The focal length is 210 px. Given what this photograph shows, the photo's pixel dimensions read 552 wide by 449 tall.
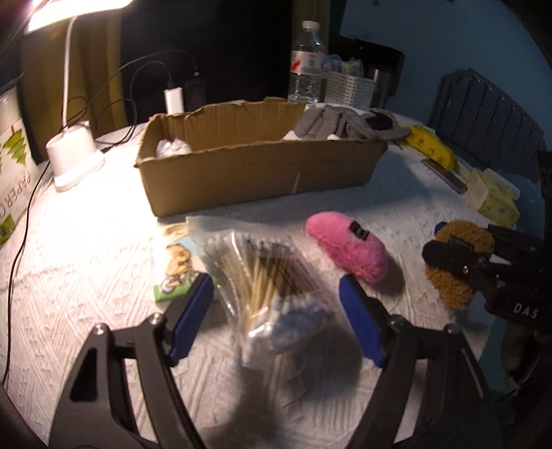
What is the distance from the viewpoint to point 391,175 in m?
0.28

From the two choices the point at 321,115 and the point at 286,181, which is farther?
the point at 321,115

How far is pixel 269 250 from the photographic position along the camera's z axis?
0.12 meters

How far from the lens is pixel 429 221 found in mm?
219

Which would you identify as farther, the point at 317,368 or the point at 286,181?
the point at 286,181

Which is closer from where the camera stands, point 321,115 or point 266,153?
point 266,153

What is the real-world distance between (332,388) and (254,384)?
50 millimetres

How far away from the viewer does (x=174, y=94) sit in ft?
0.93

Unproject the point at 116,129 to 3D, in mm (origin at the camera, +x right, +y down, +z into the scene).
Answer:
(-428, -254, 415)

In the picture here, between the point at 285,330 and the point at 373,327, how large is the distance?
4.1 centimetres

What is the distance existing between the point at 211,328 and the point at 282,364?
52 millimetres

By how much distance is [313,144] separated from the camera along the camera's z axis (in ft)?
0.57

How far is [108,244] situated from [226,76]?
0.83 metres

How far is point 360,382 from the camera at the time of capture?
10.2 cm

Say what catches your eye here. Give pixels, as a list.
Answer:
- white textured cloth (86, 294)
- lit desk lamp (74, 159)

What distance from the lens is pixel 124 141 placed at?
30.6 cm

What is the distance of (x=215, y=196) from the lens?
19.1 cm

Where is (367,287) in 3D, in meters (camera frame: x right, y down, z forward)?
(0.076, 0.052, 0.155)
